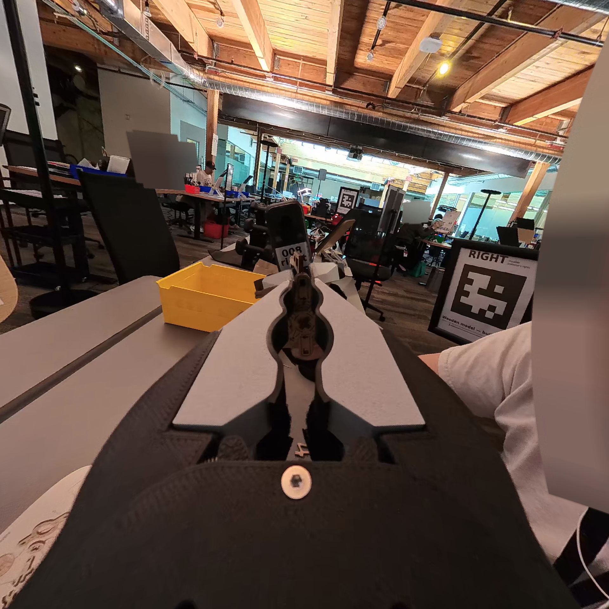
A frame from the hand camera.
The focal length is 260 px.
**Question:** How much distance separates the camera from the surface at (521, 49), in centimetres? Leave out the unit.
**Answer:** 327.3

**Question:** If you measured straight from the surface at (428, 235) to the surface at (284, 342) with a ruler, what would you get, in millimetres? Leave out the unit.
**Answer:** 5177

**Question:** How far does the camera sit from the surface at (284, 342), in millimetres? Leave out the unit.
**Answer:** 109

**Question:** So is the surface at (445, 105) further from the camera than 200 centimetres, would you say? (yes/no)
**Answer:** Yes

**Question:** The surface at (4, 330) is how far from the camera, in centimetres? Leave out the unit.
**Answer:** 149.8

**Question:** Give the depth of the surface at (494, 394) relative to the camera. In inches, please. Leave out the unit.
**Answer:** 14.8

